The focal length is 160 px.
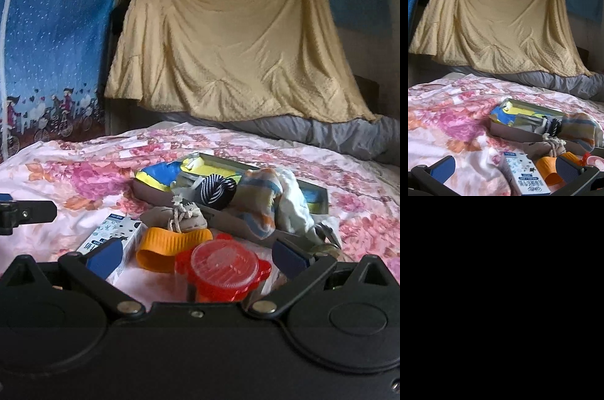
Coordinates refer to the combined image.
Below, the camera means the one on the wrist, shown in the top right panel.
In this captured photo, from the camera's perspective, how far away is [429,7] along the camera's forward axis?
3.449ft

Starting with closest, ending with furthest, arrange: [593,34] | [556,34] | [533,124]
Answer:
1. [533,124]
2. [556,34]
3. [593,34]

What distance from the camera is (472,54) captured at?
3.885ft

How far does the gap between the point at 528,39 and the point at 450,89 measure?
105.1 cm

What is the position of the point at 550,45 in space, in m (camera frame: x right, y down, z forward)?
(0.409, -0.498, 1.359)

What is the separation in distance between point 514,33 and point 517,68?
0.46 metres

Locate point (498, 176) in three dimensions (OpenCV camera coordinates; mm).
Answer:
(-12, 125, 228)

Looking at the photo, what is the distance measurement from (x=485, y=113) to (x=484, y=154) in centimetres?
20.7

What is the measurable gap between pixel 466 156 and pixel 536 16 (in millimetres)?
1667

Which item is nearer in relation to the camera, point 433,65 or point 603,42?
point 433,65

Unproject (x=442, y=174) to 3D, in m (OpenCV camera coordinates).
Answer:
(-0.049, 0.056, 0.101)

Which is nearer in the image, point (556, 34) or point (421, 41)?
point (421, 41)

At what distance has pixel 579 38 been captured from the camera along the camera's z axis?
1.83m

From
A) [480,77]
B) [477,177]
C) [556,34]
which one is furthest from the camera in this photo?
[556,34]

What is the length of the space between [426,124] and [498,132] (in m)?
0.18

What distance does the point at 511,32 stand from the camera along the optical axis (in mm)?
1412

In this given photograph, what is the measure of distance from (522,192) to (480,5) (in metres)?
1.62

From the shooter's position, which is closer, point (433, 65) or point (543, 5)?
point (433, 65)

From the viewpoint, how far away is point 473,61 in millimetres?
1162

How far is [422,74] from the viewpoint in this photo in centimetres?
140.4

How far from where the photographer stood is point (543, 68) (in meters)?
1.22

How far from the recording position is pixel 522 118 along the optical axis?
1.439ft

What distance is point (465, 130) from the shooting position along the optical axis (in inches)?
14.05
